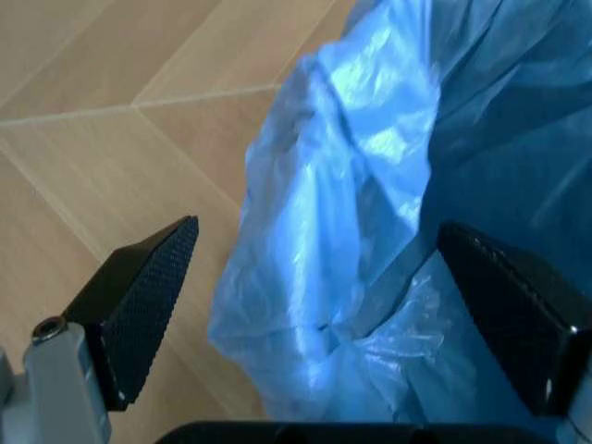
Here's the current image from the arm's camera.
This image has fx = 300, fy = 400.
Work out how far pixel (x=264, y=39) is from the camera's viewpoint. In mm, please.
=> Pixel (x=264, y=39) is at a depth of 450mm.
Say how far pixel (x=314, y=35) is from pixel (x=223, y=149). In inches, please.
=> Taking depth into account, pixel (x=314, y=35) and pixel (x=223, y=149) are 8in apart.
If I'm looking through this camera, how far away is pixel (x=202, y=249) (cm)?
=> Measured from the camera, pixel (x=202, y=249) is 36cm away.
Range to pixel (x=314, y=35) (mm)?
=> The camera is separated from pixel (x=314, y=35) by 454mm.
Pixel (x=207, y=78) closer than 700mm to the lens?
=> yes
